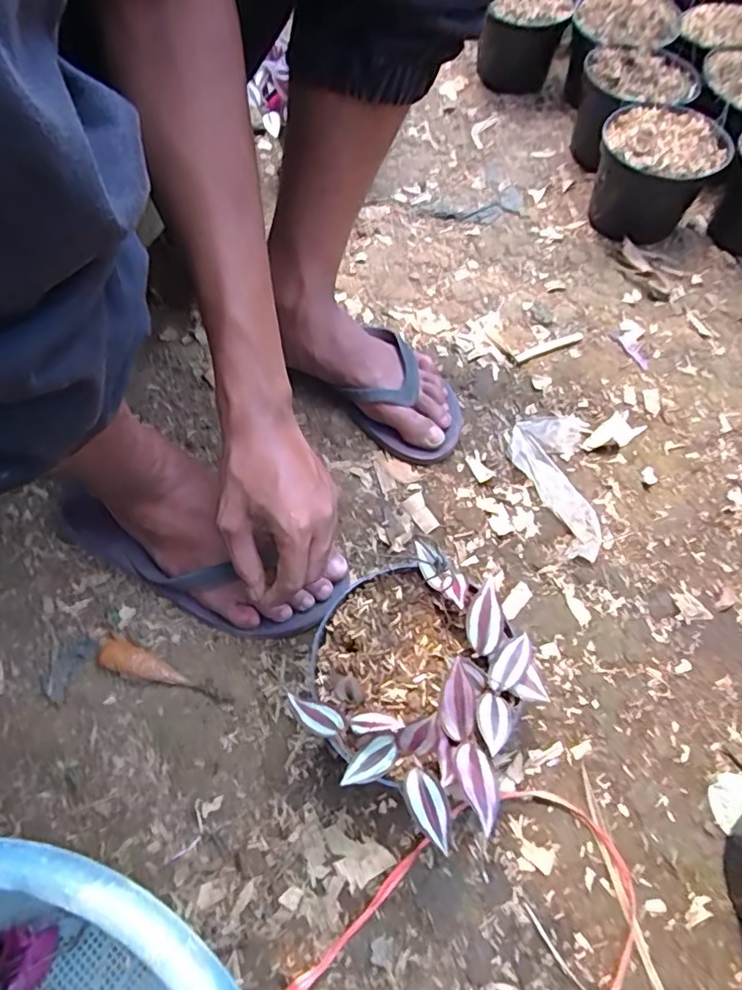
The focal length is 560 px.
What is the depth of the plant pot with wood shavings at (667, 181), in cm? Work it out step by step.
Edges: (599, 157), (733, 157)
Physical size ≈ 17.2 cm
Size in the image = 733 - 599 = 134 px
Depth = focal length × physical size / size in the image = 560 × 17.2 / 134 = 71.9 cm
